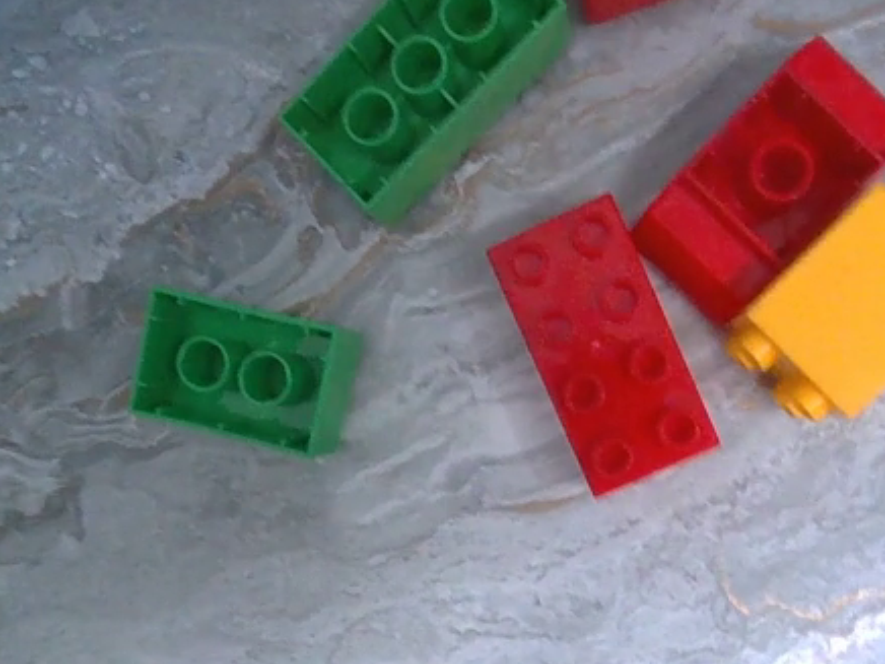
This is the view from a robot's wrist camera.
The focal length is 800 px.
Compared with the large green lego located at (431,72), the small green lego located at (248,372) sits to the left in the photo.
Left/right direction to push the small green lego located at (248,372) to the yellow lego located at (861,301): right.
For the long red lego located at (601,340) to get to the large green lego located at (431,72), it must be dragged across the image to the left.
Vertical direction in the photo, the small green lego located at (248,372) to the large green lego located at (431,72): up.
